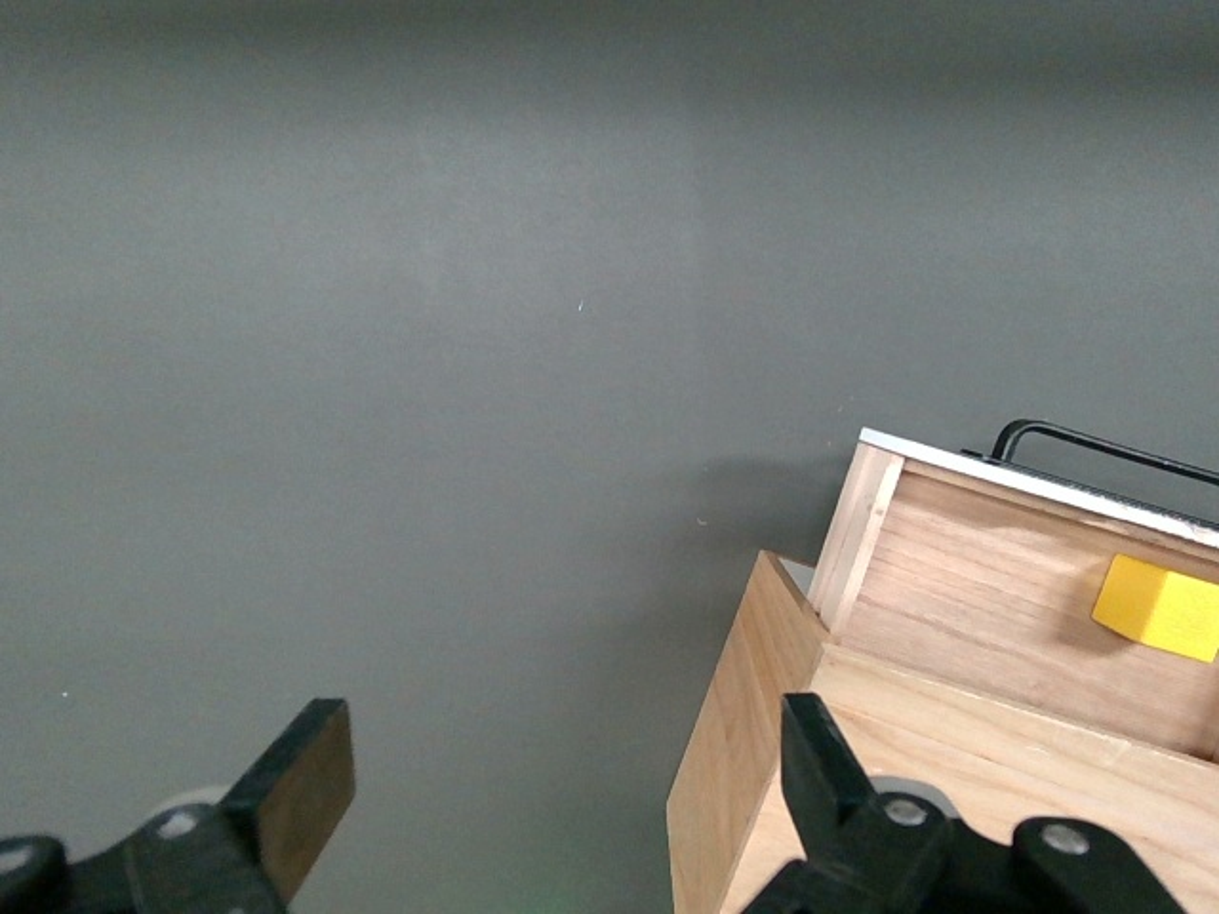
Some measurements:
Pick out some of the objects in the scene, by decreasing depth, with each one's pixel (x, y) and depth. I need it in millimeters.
1. wooden drawer box: [943, 621]; 509 mm
2. yellow block: [1143, 602]; 471 mm

